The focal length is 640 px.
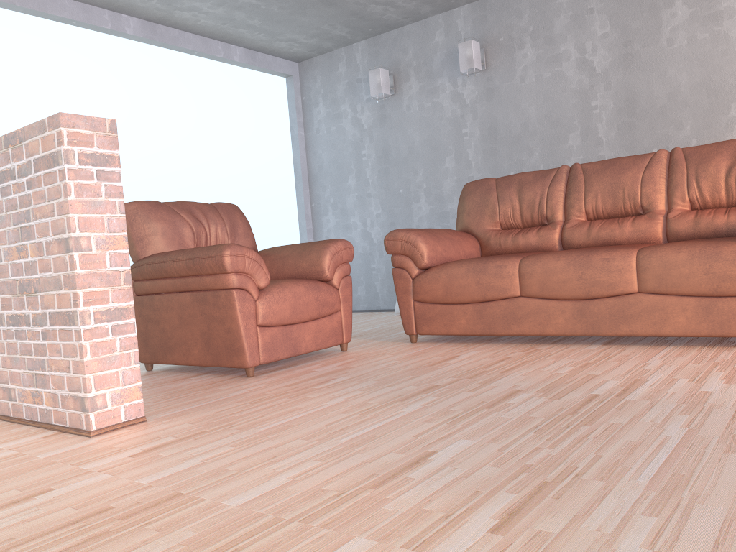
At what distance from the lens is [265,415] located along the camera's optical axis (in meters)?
2.18

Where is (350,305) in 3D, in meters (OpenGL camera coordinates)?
(-0.10, -0.16, -3.53)

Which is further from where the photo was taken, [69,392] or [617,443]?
[69,392]

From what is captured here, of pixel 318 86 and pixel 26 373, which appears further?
pixel 318 86

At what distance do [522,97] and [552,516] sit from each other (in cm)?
424

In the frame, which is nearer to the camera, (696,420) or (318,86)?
(696,420)

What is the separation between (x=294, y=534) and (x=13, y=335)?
168cm

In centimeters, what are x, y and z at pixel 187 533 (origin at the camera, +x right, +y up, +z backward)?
(-35, -50, -124)

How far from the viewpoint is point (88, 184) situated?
6.94 feet

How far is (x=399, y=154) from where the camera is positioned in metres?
5.63

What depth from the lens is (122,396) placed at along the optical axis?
85.5 inches

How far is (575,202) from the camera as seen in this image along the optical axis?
368 centimetres

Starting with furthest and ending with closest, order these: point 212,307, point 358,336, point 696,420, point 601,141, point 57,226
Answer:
1. point 601,141
2. point 358,336
3. point 212,307
4. point 57,226
5. point 696,420

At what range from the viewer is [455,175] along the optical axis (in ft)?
17.4

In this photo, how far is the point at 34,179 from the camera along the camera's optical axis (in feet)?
7.15

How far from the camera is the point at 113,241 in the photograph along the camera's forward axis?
7.13 ft

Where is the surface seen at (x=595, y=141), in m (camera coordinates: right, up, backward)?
(1.64, 0.97, -4.61)

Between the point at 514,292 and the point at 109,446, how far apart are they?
6.63ft

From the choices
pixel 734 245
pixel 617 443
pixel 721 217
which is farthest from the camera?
pixel 721 217

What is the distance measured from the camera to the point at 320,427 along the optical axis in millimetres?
1956

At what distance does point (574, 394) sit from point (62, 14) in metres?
4.21

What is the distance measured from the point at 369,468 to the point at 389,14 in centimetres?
450

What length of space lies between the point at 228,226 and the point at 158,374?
94cm
